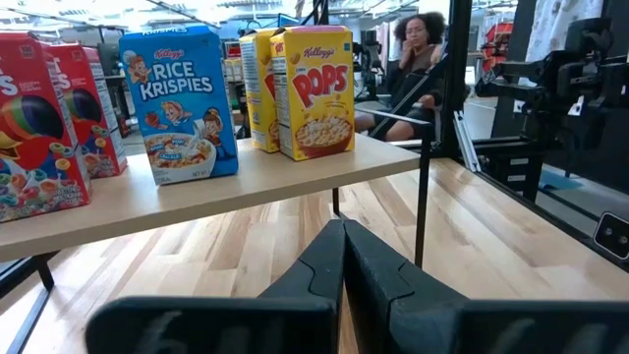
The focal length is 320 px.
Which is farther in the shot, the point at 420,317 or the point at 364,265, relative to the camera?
the point at 364,265

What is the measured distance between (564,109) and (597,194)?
217.4 centimetres

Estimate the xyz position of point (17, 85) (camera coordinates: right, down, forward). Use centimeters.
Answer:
(-19.6, -6.2, 20.6)

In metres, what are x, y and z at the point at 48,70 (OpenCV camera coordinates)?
(-0.181, -0.074, 0.212)

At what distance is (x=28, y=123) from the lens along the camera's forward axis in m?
0.214

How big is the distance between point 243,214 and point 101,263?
0.211 m

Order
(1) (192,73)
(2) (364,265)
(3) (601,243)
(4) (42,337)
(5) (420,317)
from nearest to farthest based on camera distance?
(5) (420,317)
(2) (364,265)
(1) (192,73)
(4) (42,337)
(3) (601,243)

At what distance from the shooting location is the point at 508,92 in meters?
0.728

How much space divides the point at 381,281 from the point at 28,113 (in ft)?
0.862

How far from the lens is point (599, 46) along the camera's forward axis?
22.85 inches

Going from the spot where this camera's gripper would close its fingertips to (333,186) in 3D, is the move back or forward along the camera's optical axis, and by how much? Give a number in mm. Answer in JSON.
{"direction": "forward", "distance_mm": 171}

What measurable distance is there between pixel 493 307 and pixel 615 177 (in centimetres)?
308.9

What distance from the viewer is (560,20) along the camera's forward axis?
221.4cm

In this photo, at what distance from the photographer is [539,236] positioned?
0.434m

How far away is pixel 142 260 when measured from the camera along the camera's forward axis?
17.17 inches

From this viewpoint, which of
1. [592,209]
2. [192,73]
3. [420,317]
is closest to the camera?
[420,317]

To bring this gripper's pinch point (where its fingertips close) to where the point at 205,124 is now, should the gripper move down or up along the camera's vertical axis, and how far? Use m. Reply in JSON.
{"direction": "up", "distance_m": 0.066}

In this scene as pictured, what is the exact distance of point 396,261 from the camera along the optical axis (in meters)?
0.074

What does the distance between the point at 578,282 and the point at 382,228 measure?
230 millimetres

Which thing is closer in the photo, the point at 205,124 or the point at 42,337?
the point at 205,124

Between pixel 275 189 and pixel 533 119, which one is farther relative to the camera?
pixel 533 119

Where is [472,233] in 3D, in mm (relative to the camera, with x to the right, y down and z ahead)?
(221, 77, 450)

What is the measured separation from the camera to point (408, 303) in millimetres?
56

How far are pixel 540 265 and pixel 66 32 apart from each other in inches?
201.44

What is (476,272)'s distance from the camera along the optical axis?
1.215 ft

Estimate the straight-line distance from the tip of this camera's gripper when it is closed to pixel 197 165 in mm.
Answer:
204

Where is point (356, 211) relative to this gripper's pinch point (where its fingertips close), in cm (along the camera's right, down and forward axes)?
(5.5, 3.4, 41.4)
